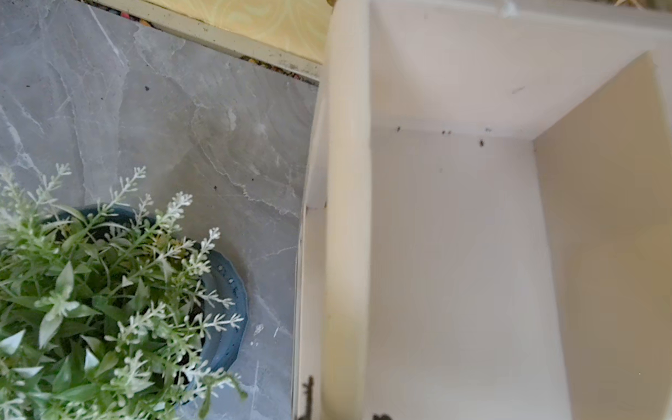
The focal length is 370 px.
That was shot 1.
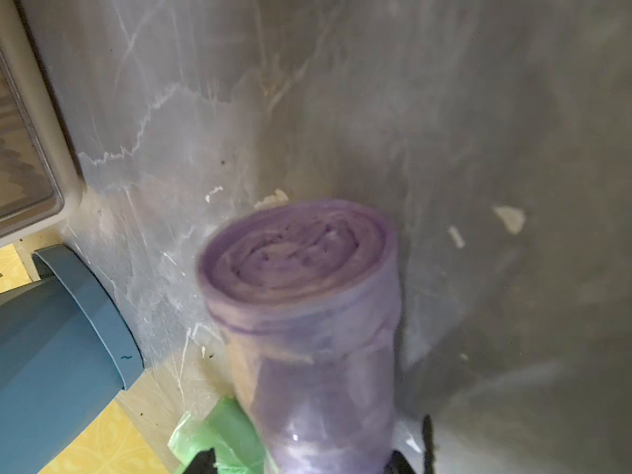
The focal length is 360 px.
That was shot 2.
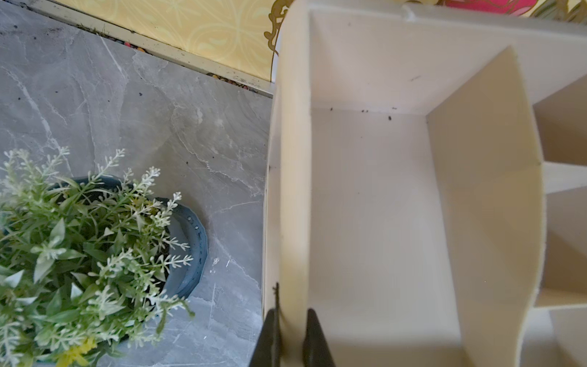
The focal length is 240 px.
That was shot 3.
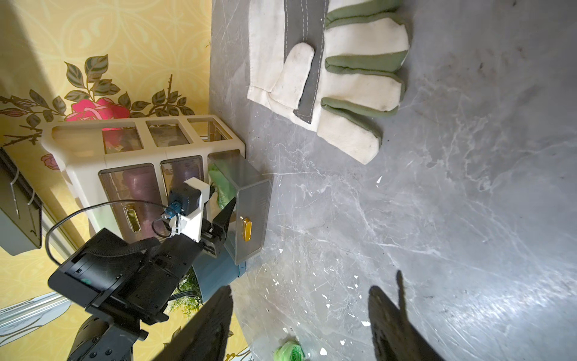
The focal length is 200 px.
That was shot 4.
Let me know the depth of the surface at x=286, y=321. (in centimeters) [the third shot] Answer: 7.7 cm
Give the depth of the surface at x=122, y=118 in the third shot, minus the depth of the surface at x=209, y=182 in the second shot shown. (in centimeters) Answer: 23.2 cm
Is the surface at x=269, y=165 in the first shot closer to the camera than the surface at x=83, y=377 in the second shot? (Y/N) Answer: N
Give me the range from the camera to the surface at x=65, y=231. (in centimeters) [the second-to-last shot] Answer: 14.9 cm
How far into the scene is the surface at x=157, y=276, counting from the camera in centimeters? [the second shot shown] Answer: 18.6 cm
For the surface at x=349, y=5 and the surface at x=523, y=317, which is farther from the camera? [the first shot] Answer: The surface at x=523, y=317
